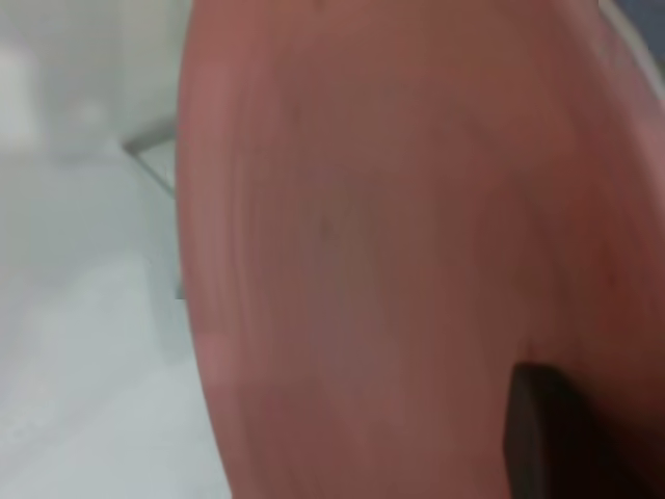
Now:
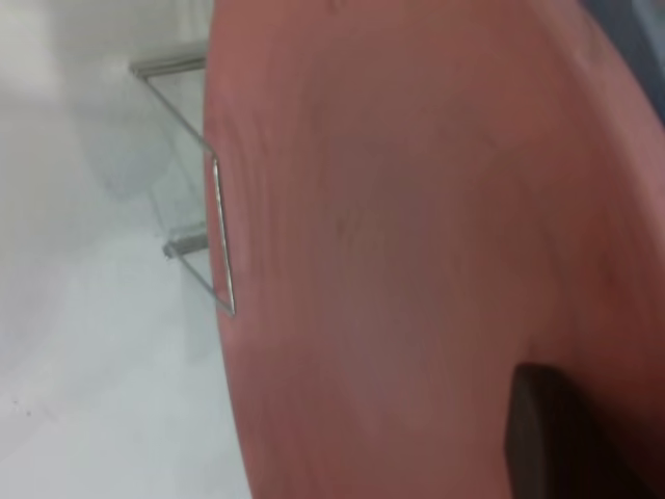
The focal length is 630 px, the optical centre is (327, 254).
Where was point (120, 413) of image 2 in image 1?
[103, 428]
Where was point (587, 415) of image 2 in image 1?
on the gripper
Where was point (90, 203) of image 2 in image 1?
[66, 232]
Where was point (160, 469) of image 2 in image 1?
[145, 480]
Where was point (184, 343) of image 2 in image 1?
[161, 359]
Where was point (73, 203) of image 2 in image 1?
[49, 232]
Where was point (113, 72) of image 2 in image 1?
[81, 111]
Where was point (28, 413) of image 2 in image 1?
[16, 431]
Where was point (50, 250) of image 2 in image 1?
[30, 277]
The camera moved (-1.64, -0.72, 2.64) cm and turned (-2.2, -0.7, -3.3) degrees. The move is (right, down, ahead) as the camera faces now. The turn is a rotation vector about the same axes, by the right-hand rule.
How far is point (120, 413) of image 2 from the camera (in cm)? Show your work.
In image 1: (103, 428)
Lens distortion: small
With the camera's turn undone = (103, 428) rotated by (2.2, 0.7, 3.3) degrees = (105, 389)
Parallax in y = 389 - 413 = -24 px
Pixels from centre = 389 - 254 = 135 px
Depth = (focal length × move down - pixels from centre × move ahead) / parallax = (630 × (-0.72) - 135 × 2.64) / (-24) = (-453.6 - 356.4) / (-24) = -810 / (-24) = 33.8 cm
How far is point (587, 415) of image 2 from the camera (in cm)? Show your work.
In image 1: it moves with the camera, so can't triangulate
Estimated depth ≈ 10.5 cm
